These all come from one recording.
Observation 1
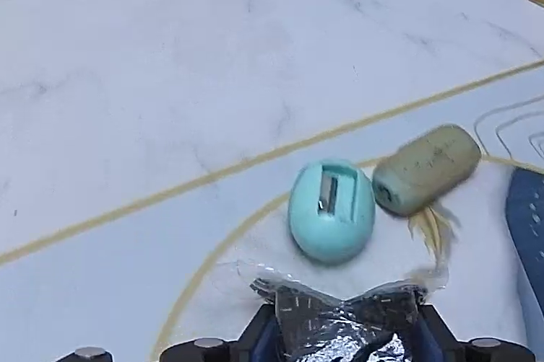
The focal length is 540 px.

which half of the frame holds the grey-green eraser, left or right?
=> Right.
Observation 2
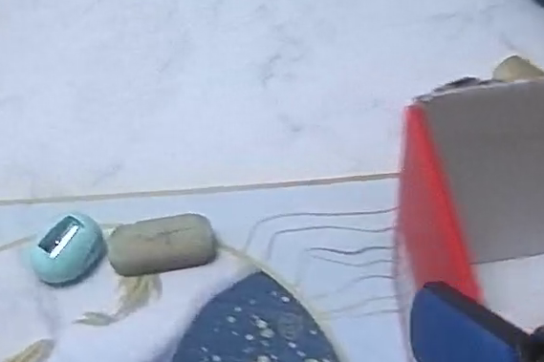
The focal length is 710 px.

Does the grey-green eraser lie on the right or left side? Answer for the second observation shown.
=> Left.
